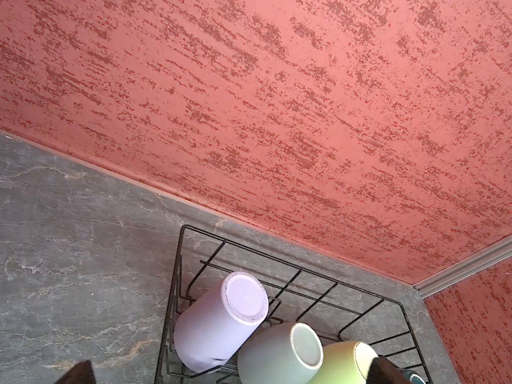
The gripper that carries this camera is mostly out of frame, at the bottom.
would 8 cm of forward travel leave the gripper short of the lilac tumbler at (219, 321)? Yes.
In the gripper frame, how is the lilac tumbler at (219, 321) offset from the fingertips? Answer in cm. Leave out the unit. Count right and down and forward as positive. (-1.2, 14.5, 16.0)
